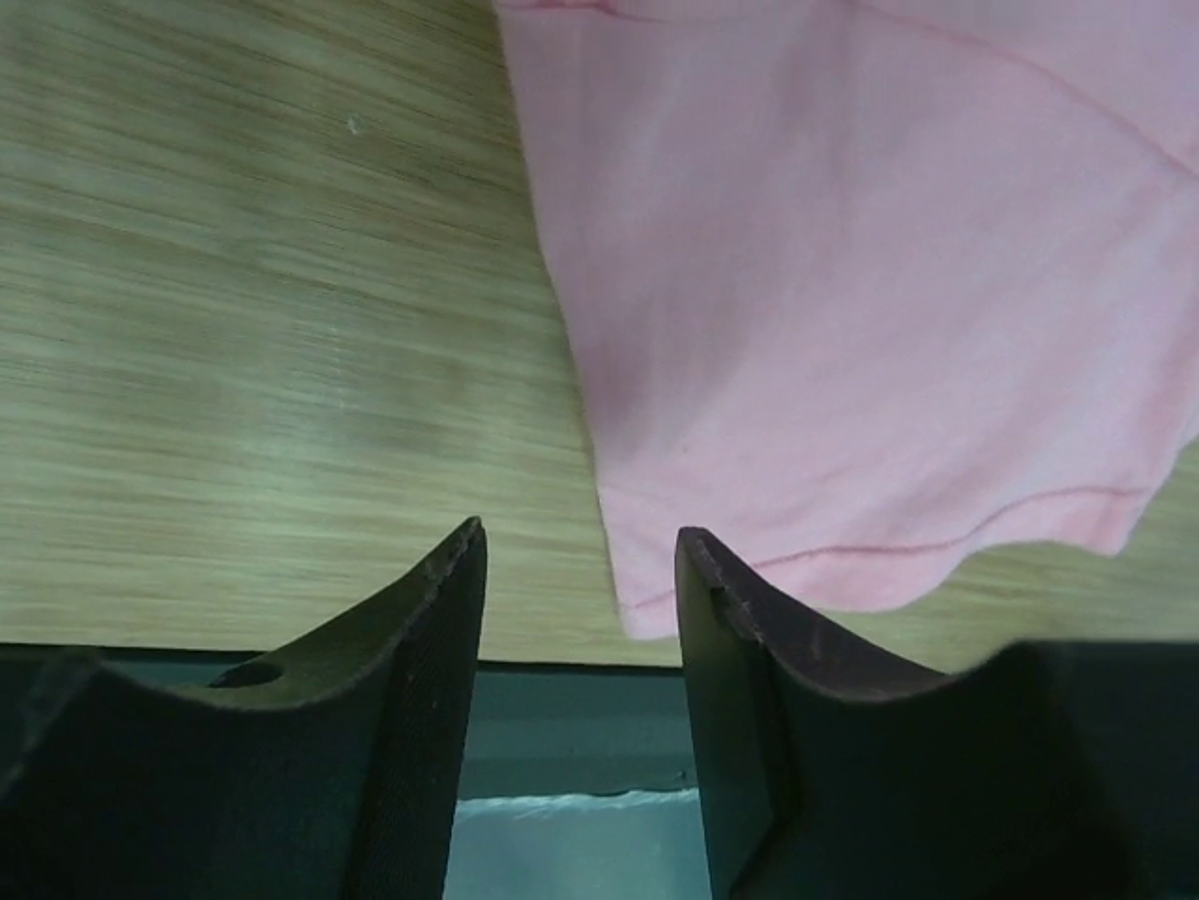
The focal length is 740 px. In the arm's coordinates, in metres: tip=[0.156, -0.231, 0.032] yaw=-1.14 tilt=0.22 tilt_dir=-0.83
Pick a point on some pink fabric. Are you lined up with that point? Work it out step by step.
Pink fabric: at (872, 248)
Where the gripper would land: (561, 454)
Offset right in the image ≈ 0.061 m
Offset up in the image ≈ 0.047 m
Image right, in the arm's axes = (cos(yaw), sin(yaw)) = (cos(-1.14), sin(-1.14)) = (0.418, -0.909)
Image up, in the arm's axes = (-sin(yaw), cos(yaw)) = (0.909, 0.418)
Move = offset right × image right + offset up × image up = 0.061 × (0.418, -0.909) + 0.047 × (0.909, 0.418) = (0.068, -0.036) m
Goal = tip + move = (0.156, -0.231) + (0.068, -0.036) = (0.224, -0.267) m
Distance to move = √(0.068² + (-0.036)²) = 0.077 m
Lined up (within 0.02 m)? 0.077 ≥ 0.02, so no
